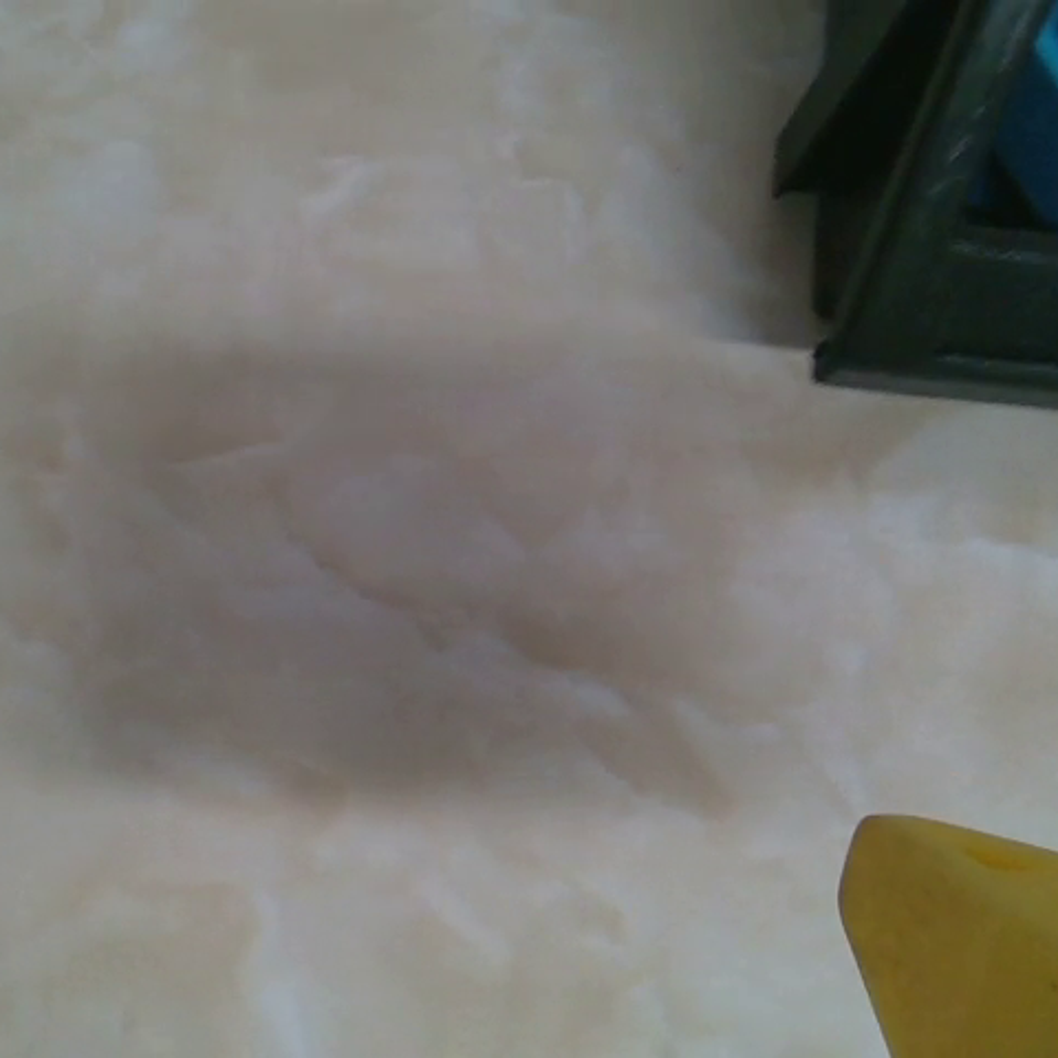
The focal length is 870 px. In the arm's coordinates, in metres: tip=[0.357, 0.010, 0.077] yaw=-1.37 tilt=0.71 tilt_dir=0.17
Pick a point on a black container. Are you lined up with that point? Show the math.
Black container: at (962, 289)
Spot straight below the gripper: (402, 817)
Gap right in the picture ≈ 0.087 m
Gap up in the picture ≈ 0.081 m
Picture right, in the arm's axes = (cos(yaw), sin(yaw)) = (cos(-1.37), sin(-1.37)) = (0.199, -0.980)
Picture up, in the arm's axes = (-sin(yaw), cos(yaw)) = (0.980, 0.199)
Move = gap right · picture right + gap up · picture up = 0.087 · (0.199, -0.980) + 0.081 · (0.980, 0.199) = (0.097, -0.069) m
Target = tip + move = (0.357, 0.010) + (0.097, -0.069) = (0.454, -0.059) m
Length of the move = √(0.097² + (-0.069)²) = 0.119 m
Lined up (within 0.02 m)? 0.119 ≥ 0.02, so no
